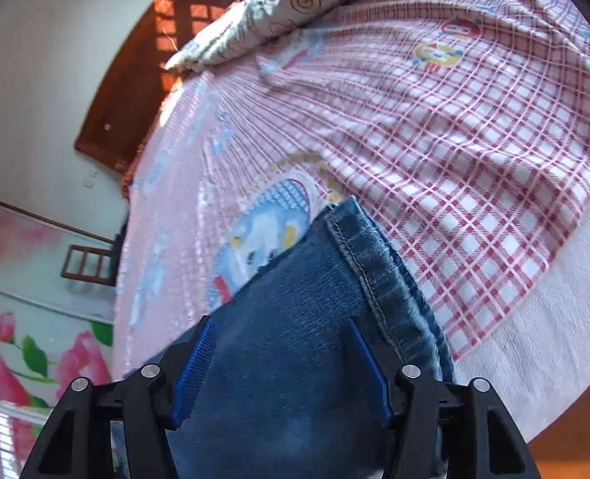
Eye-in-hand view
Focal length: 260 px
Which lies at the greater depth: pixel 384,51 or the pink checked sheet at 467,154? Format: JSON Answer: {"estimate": "pixel 384,51"}
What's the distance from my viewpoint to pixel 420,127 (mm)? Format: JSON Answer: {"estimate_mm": 135}
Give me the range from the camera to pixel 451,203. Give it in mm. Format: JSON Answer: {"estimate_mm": 112}
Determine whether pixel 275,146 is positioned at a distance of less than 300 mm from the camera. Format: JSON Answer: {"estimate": true}
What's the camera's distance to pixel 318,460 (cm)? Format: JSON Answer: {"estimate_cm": 10.3}
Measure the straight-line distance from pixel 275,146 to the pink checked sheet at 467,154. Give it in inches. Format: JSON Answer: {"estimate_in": 7.6}
